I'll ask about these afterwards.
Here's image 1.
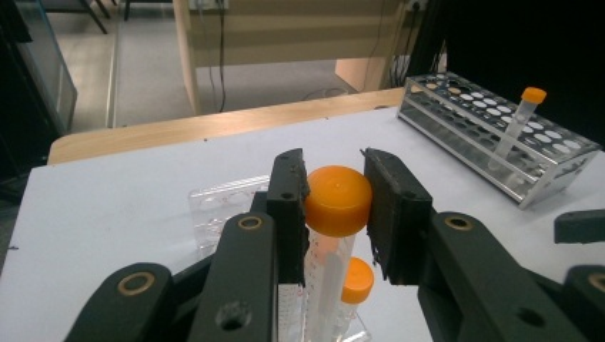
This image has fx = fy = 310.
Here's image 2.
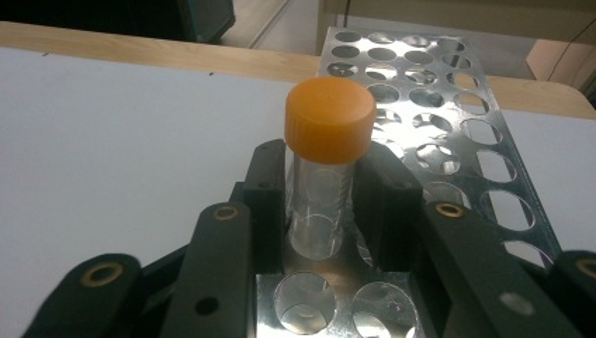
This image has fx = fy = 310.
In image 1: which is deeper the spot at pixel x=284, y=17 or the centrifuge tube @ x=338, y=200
My answer is the spot at pixel x=284, y=17.

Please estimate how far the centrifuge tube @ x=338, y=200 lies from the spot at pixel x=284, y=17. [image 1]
It comes to 1.57 meters.

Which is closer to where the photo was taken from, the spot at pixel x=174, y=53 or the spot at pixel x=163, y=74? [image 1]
The spot at pixel x=163, y=74 is the nearer one.

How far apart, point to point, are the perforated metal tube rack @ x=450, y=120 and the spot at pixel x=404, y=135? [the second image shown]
Approximately 0.03 meters.

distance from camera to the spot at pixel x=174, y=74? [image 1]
2.21 meters or so.

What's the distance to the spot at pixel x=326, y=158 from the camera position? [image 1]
Approximately 0.43 meters.

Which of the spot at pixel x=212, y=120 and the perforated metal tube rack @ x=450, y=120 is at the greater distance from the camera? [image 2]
That's the spot at pixel x=212, y=120.

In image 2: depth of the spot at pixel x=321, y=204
Approximately 0.08 meters.

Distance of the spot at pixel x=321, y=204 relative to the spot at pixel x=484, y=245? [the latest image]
About 0.04 meters.

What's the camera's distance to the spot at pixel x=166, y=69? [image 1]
Roughly 2.27 meters from the viewpoint.

